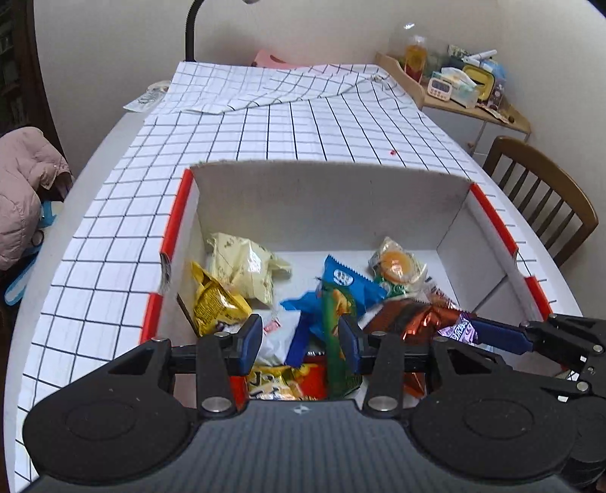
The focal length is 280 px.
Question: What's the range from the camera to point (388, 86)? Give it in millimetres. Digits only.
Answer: 697

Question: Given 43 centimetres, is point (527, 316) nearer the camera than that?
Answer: Yep.

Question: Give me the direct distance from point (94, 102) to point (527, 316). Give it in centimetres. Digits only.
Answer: 124.1

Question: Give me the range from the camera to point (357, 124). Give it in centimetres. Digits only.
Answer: 54.9

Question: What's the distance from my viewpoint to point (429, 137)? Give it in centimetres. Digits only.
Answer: 55.4

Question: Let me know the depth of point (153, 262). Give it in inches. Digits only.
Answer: 11.0

